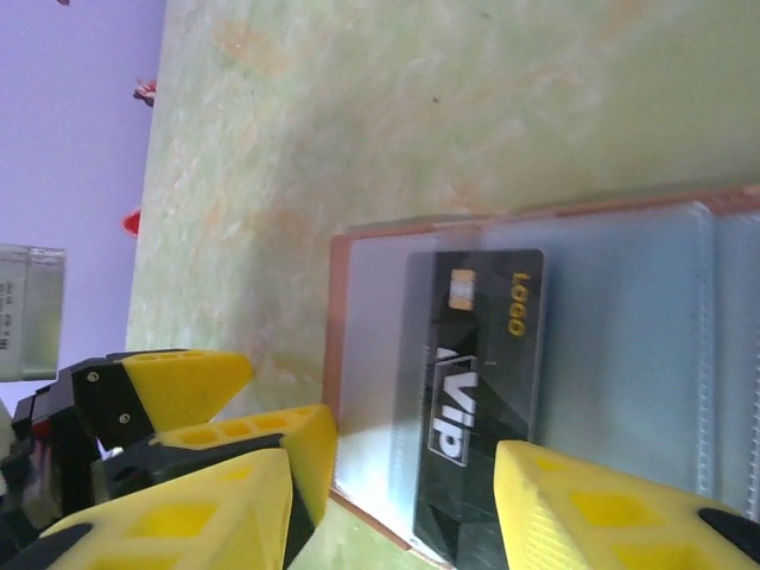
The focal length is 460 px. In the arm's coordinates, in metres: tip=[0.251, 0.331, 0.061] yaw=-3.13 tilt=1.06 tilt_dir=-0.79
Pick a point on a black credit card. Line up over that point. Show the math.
Black credit card: pixel (475, 393)
Spot straight below the gripper: (532, 447)
Error right in the image: about -0.008 m
Error up in the image: about 0.014 m
Image right, in the arm's axes = (cos(yaw), sin(yaw)) = (cos(-3.13), sin(-3.13)) = (-1.000, -0.012)
Image up, in the arm's axes = (-sin(yaw), cos(yaw)) = (0.012, -1.000)
Move = error right * image right + error up * image up = -0.008 * (-1.000, -0.012) + 0.014 * (0.012, -1.000) = (0.008, -0.014) m
New position = tip + move = (0.251, 0.331) + (0.008, -0.014) = (0.259, 0.317) m
Length of the move = sqrt(0.008^2 + (-0.014)^2) = 0.016 m
Lined up already (within 0.02 m)? 0.016 < 0.02, so yes
